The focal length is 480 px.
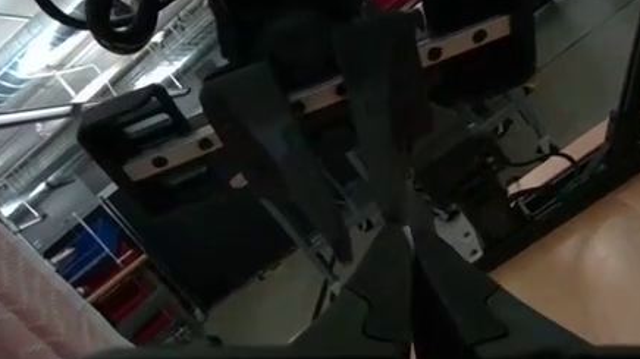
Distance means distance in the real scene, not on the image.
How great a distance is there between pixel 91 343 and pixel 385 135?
1286mm

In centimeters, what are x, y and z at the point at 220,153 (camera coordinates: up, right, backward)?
(1.2, -4.3, -21.3)

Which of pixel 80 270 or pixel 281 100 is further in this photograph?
pixel 80 270

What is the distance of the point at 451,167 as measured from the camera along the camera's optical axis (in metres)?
0.47

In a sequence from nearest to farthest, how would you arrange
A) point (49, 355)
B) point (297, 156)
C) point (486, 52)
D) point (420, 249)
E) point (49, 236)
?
point (420, 249)
point (297, 156)
point (486, 52)
point (49, 355)
point (49, 236)

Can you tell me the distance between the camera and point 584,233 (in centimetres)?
42.8

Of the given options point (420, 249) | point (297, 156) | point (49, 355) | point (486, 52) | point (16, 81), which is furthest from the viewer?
point (16, 81)

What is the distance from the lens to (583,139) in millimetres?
576

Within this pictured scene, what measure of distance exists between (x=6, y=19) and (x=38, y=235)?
77.94 inches

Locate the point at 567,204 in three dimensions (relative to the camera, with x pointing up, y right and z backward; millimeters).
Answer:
(-26, 255, -464)

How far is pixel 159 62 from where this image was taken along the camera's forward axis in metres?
4.90

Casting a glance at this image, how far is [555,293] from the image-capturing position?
15.37 inches

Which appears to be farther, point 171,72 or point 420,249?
point 171,72

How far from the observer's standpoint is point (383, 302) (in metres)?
0.07

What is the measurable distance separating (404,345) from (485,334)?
0.01 meters

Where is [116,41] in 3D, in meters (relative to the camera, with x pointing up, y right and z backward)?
(0.063, -0.092, -0.224)

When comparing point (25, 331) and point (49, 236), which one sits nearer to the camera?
point (25, 331)

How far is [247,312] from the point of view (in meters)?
4.18

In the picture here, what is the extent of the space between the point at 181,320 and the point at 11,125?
2067 mm

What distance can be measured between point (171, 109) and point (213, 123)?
0.04m

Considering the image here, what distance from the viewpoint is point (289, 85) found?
0.20 metres

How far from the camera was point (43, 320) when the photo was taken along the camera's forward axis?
45.64 inches

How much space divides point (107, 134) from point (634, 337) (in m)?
0.33
